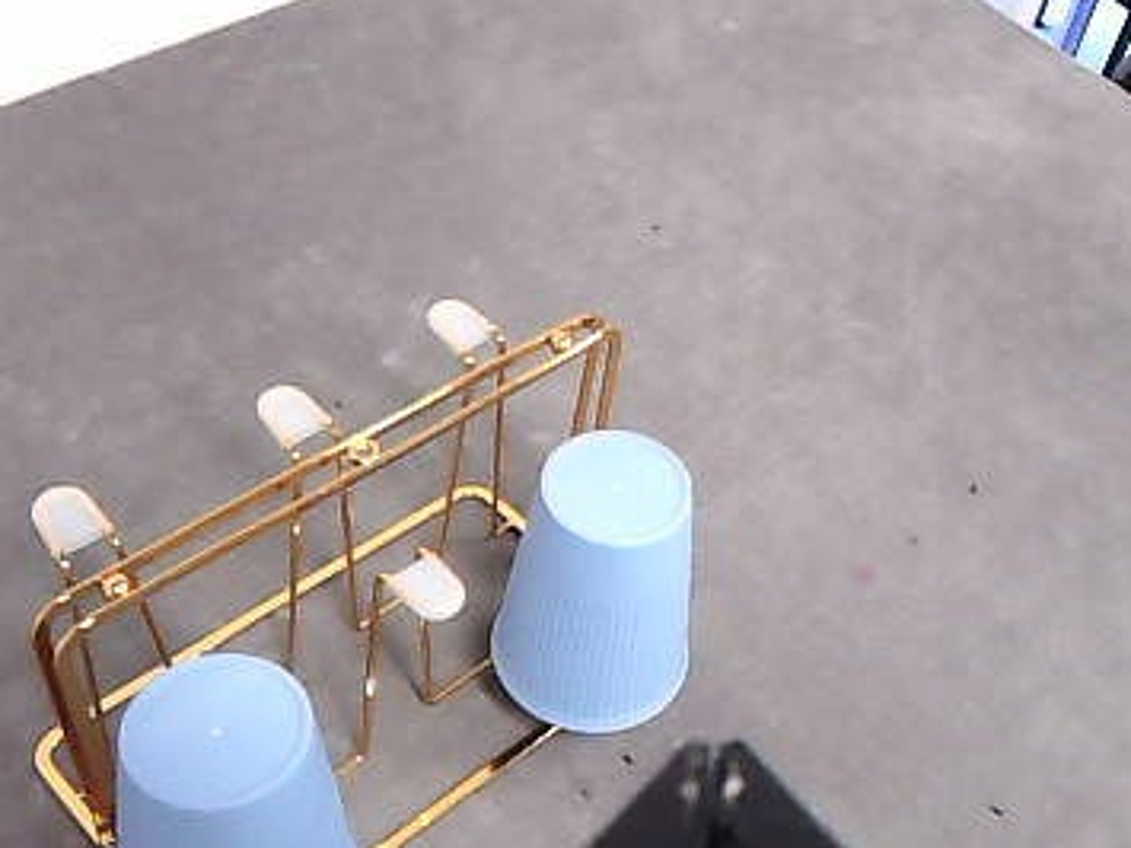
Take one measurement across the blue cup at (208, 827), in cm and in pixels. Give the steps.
True size ≈ 7.4 cm
Opposite edges: (119, 827), (348, 827)
Size in pixels = 348 - 119 = 229 px
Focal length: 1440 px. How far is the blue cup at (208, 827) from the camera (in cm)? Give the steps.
Distance from the camera = focal length * true size / size in pixels = 1440 * 7.4 / 229 = 46.5 cm
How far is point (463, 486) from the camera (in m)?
0.715
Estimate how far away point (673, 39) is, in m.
0.981
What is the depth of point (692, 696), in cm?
66.3
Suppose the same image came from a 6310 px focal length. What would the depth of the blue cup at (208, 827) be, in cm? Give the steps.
Distance from the camera = focal length * true size / size in pixels = 6310 * 7.4 / 229 = 203.9 cm
